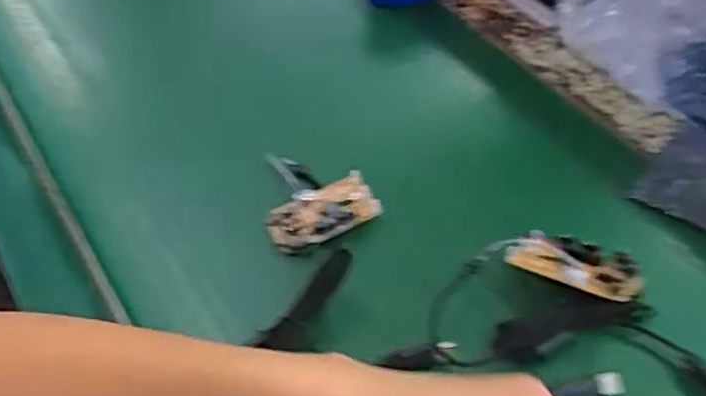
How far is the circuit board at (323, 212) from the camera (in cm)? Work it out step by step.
Opposite edges: (268, 238), (372, 190)
True span ≈ 8.5 cm
Span in the image = sqrt((372 - 268)^2 + (238 - 190)^2) = 115 px
Focal length ≈ 730 px
Distance from the camera = focal length * true span / span in the image = 730 * 8.5 / 115 = 54.0 cm
